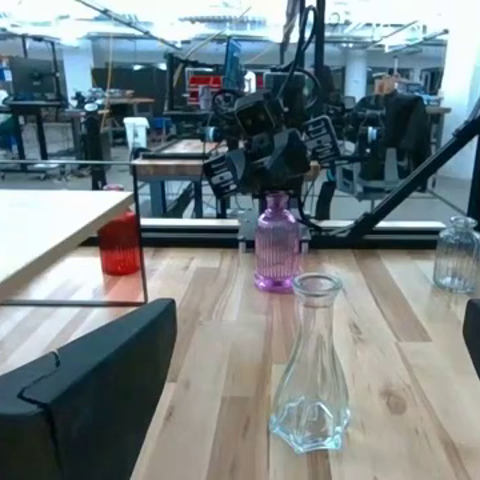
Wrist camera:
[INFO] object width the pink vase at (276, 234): 6 cm
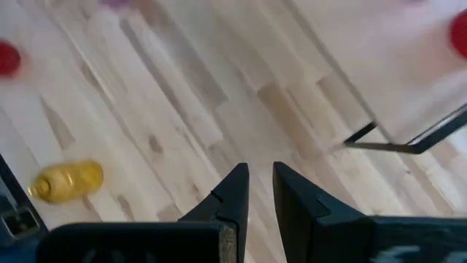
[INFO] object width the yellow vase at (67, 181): 5 cm
